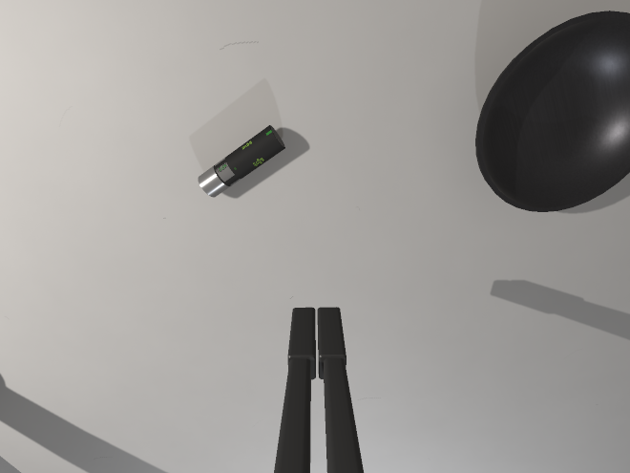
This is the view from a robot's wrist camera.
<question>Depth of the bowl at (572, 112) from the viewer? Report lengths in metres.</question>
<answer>Its depth is about 0.203 metres.</answer>
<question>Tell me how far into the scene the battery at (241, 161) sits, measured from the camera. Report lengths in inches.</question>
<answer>Looks like 8.0 inches.</answer>
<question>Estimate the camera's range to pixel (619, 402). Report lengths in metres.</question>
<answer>Close to 0.320 metres.</answer>
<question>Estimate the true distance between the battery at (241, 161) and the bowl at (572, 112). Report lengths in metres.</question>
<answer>My estimate is 0.229 metres.</answer>
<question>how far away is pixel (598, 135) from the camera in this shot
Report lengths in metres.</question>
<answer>It's about 0.202 metres away.</answer>
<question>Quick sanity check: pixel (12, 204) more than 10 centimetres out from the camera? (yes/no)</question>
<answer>yes</answer>
